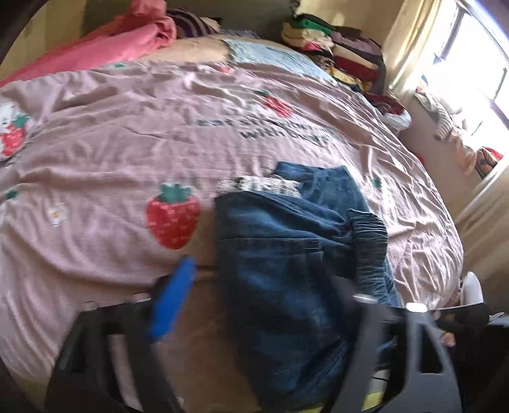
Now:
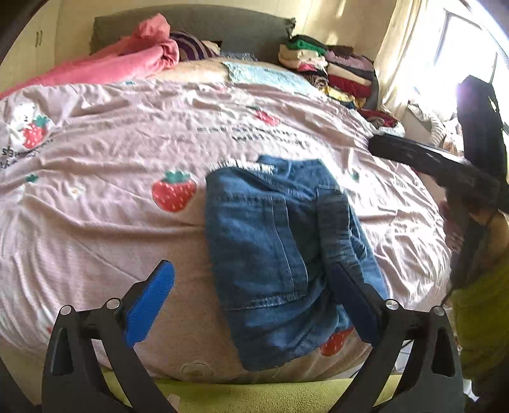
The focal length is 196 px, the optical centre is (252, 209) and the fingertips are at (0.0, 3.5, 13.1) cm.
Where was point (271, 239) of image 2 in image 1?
[301, 297]
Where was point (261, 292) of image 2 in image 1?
[286, 359]
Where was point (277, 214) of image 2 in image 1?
[309, 261]
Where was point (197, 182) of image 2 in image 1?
[200, 199]
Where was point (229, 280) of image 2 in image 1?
[249, 345]
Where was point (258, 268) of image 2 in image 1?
[283, 333]
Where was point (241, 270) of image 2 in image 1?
[263, 335]
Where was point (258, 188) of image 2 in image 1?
[282, 220]
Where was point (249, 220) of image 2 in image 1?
[273, 273]
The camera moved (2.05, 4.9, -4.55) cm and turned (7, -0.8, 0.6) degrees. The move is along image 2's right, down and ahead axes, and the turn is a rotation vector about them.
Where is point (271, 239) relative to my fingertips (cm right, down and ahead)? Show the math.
In image 1: (301, 297)
Lens distortion: too large to triangulate
Depth by eye ≈ 15.9 cm
Right of the camera = (x − centre x) × depth / focal length = (271 − 252) × 15.9 / 196 = 1.5 cm
Down from the camera = (y − centre y) × depth / focal length = (239 − 209) × 15.9 / 196 = 2.4 cm
Offset = (right, down, depth) − fingertips = (1.5, 2.4, 15.9) − (0.0, 3.5, 13.1) = (1.5, -1.1, 2.8) cm
Between the fingers? no
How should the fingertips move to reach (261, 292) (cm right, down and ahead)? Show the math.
In image 1: (286, 359)
Lens distortion: too large to triangulate
Depth by eye ≈ 13.2 cm
Right of the camera ≈ 0.7 cm
Down from the camera ≈ 6.0 cm
Offset = (right, down, depth) − fingertips = (0.7, 6.0, 13.2) − (0.0, 3.5, 13.1) = (0.7, 2.5, 0.1) cm
Between the fingers? no
